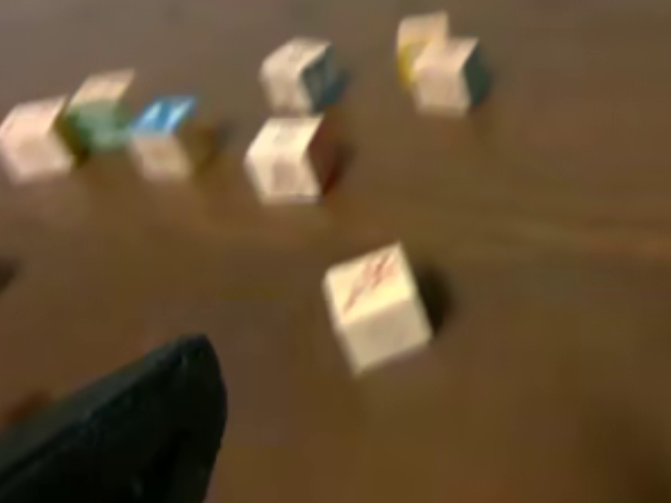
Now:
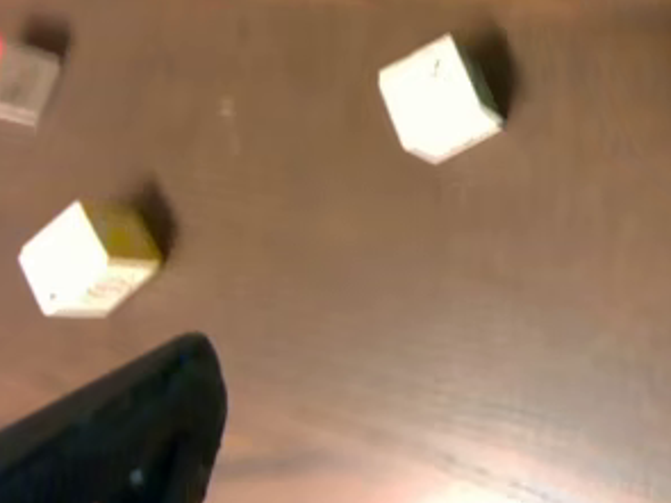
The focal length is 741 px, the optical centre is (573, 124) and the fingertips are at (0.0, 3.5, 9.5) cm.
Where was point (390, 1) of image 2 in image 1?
[343, 248]
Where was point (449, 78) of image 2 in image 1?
[391, 272]
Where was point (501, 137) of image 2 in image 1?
[426, 353]
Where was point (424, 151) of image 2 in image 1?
[351, 347]
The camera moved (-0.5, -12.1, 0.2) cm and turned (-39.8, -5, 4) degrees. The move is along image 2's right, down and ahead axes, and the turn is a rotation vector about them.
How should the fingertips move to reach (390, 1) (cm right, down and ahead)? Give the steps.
In image 1: (343, 248)
Lens distortion: small
Corrected for the turn = (343, 248) rotated by (39.8, 5, -4) degrees = (379, -288)
Disparity in y = -288 - 1 = -289 px
Pixels from centre = -288 - 124 = -412 px
Depth = (focal length × move down - pixels from centre × move ahead) / disparity = (741 × (-12.1) - (-412) × 0.2) / (-289) = (-8966.1 - (-82.4)) / (-289) = -8883.7 / (-289) = 30.7 cm
Right of the camera = (x - centre x) × depth / focal length = (390 - 573) × 30.7 / 741 = -7.6 cm
Down from the camera = (y - centre y) × depth / focal length = (1 - 124) × 30.7 / 741 = -5.1 cm
From the fingertips = (right, down, depth) - fingertips = (-7.6, -5.1, 30.7) - (0.0, 3.5, 9.5) = (-7.6, -8.6, 21.2) cm
Between the fingers? no
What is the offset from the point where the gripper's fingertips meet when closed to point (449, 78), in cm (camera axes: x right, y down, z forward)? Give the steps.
In image 1: (391, 272)
Lens distortion: small
Corrected for the turn = (391, 272) rotated by (39.8, 5, -4) degrees = (437, -264)
Disparity in y = -264 - 78 = -342 px
Pixels from centre = -264 - 124 = -388 px
Depth = (focal length × move down - pixels from centre × move ahead) / disparity = (741 × (-12.1) - (-388) × 0.2) / (-342) = (-8966.1 - (-77.6)) / (-342) = -8888.5 / (-342) = 26.0 cm
Right of the camera = (x - centre x) × depth / focal length = (449 - 573) × 26.0 / 741 = -4.4 cm
Down from the camera = (y - centre y) × depth / focal length = (78 - 124) × 26.0 / 741 = -1.6 cm
From the fingertips = (right, down, depth) - fingertips = (-4.4, -1.6, 26.0) - (0.0, 3.5, 9.5) = (-4.4, -5.1, 16.5) cm
Between the fingers? no
